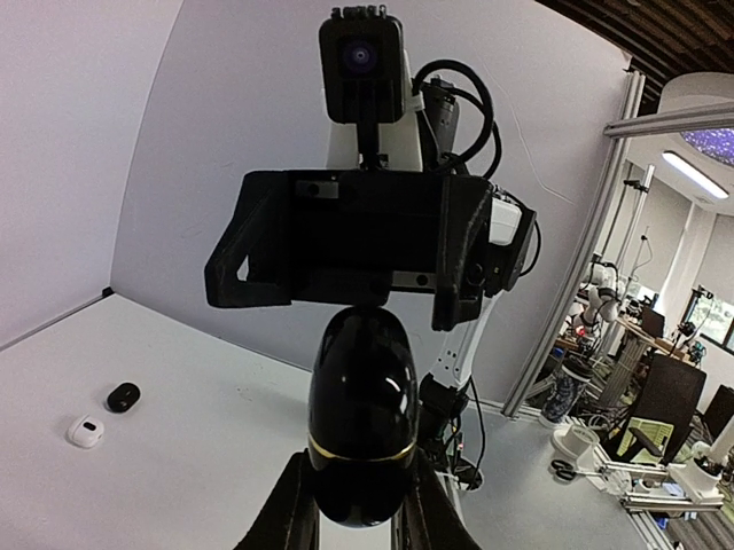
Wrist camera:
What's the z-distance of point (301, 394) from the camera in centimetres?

73.8 cm

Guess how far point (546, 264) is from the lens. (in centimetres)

80.8 cm

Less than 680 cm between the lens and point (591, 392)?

yes

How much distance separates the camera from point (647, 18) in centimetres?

204.7 cm

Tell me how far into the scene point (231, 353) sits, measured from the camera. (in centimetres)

79.1 cm

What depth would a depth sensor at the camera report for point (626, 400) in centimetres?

272.3 cm

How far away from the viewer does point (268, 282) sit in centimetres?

18.6 cm

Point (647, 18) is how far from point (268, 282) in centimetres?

359.8 cm

